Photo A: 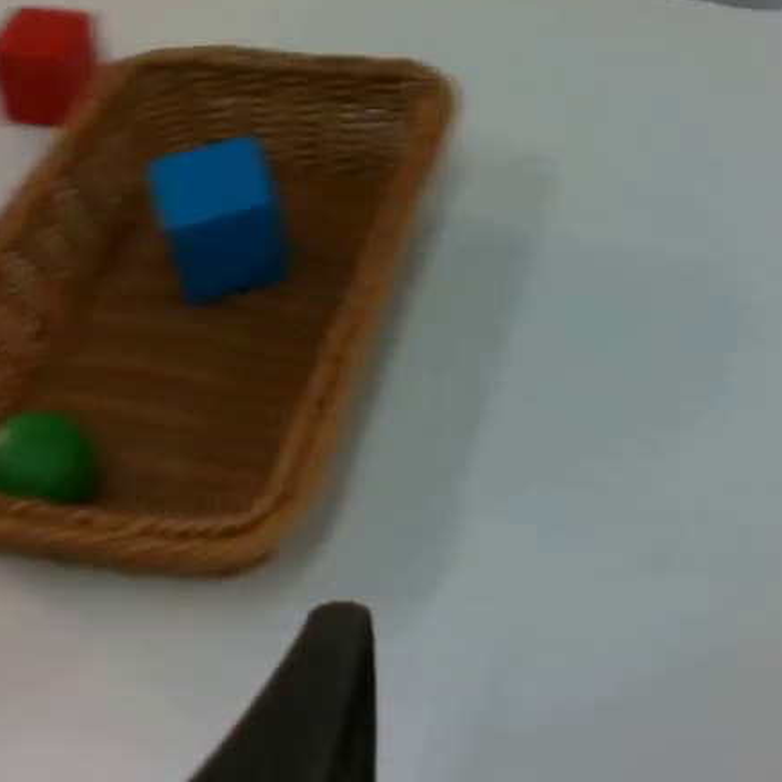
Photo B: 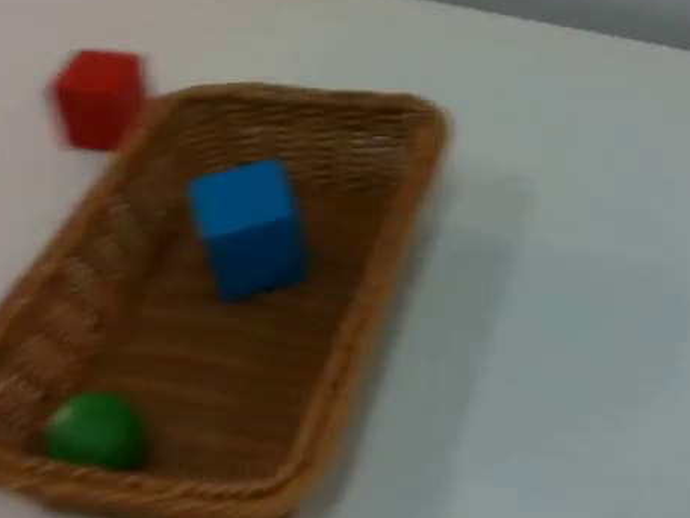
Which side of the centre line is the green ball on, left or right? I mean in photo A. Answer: left
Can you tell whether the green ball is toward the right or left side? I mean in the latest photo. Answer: left
